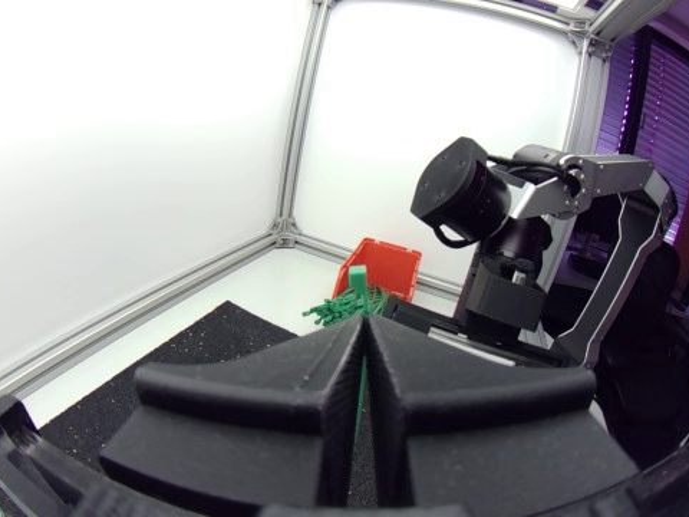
Tell me the distance from the viewpoint to the spot at pixel column 432, row 111. A rough figure will do.
Approx. 718 millimeters.
depth of the spot at pixel column 422, row 272
A rough figure will do.
Approx. 874 millimeters.
Which one is more in the foreground, the spot at pixel column 369, row 58 or the spot at pixel column 246, row 35?
The spot at pixel column 246, row 35.
quick q: the spot at pixel column 227, row 117 under 400 millimeters from the cam?
No.
How far back from the lens is the spot at pixel column 448, row 310? A rough figure will do.
Approx. 773 millimeters.
How far is the spot at pixel column 448, row 310 to the spot at pixel column 227, row 117? A rough figure will do.
Approx. 690 millimeters.
